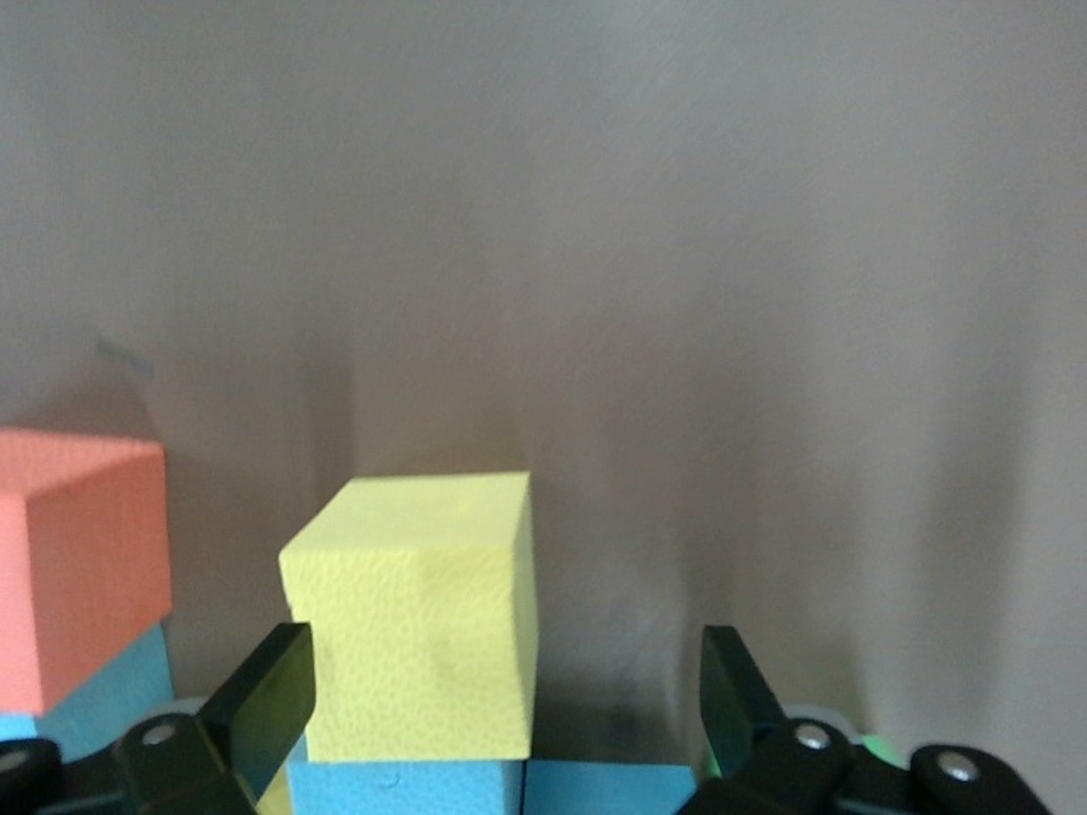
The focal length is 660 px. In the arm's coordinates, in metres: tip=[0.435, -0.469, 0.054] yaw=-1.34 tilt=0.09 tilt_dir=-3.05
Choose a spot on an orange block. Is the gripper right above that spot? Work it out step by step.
Orange block: at (75, 586)
Where the gripper would land: (507, 663)
Error right in the image ≈ -0.125 m
Error up in the image ≈ 0.012 m
Image right, in the arm's axes = (cos(yaw), sin(yaw)) = (cos(-1.34), sin(-1.34)) = (0.229, -0.973)
Image up, in the arm's axes = (-sin(yaw), cos(yaw)) = (0.973, 0.229)
Move = error right × image right + error up × image up = -0.125 × (0.229, -0.973) + 0.012 × (0.973, 0.229) = (-0.017, 0.124) m
Goal = tip + move = (0.435, -0.469) + (-0.017, 0.124) = (0.418, -0.345) m
Length of the move = √((-0.017)² + 0.124²) = 0.125 m
Lined up (within 0.02 m)? 0.125 ≥ 0.02, so no
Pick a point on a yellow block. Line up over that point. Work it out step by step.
Yellow block: at (415, 612)
Where the gripper would land: (507, 663)
Error right in the image ≈ -0.022 m
Error up in the image ≈ 0.015 m
Image right, in the arm's axes = (cos(yaw), sin(yaw)) = (cos(-1.34), sin(-1.34)) = (0.229, -0.973)
Image up, in the arm's axes = (-sin(yaw), cos(yaw)) = (0.973, 0.229)
Move = error right × image right + error up × image up = -0.022 × (0.229, -0.973) + 0.015 × (0.973, 0.229) = (0.010, 0.025) m
Goal = tip + move = (0.435, -0.469) + (0.010, 0.025) = (0.445, -0.444) m
Length of the move = √(0.010² + 0.025²) = 0.027 m
Already lined up (within 0.02 m)? 0.027 ≥ 0.02, so no
